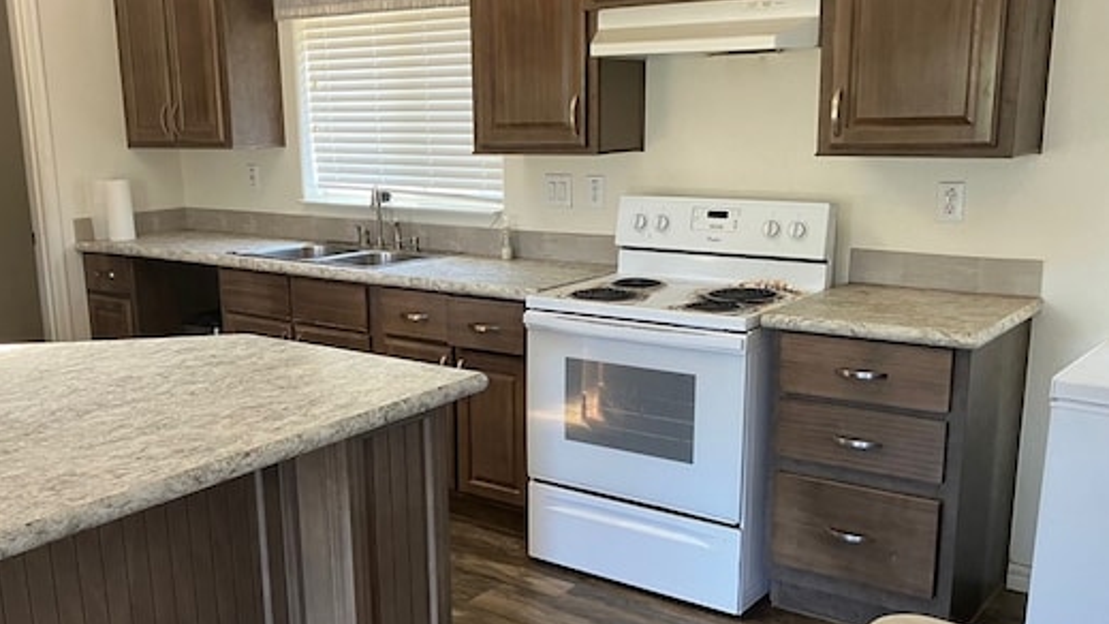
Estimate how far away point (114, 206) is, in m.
4.914
